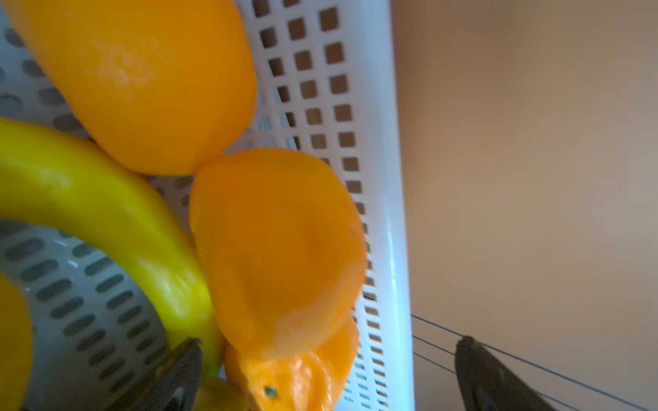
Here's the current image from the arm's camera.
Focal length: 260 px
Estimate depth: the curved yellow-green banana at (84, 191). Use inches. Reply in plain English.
Relative to the camera, the curved yellow-green banana at (84, 191) sits at a depth of 3.4 in.
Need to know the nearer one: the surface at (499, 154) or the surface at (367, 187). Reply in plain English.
When the surface at (499, 154) and the surface at (367, 187) are compared by distance to the camera, the closer is the surface at (367, 187).
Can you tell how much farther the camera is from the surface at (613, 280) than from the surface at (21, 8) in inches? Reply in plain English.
Relative to the surface at (21, 8), the surface at (613, 280) is further back by 3.5 in.
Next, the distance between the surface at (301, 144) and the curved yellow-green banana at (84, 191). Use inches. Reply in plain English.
The distance separating the surface at (301, 144) and the curved yellow-green banana at (84, 191) is roughly 3.1 in.
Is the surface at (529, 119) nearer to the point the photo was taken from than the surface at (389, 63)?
no
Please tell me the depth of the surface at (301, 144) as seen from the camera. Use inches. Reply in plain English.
The depth of the surface at (301, 144) is 4.9 in.
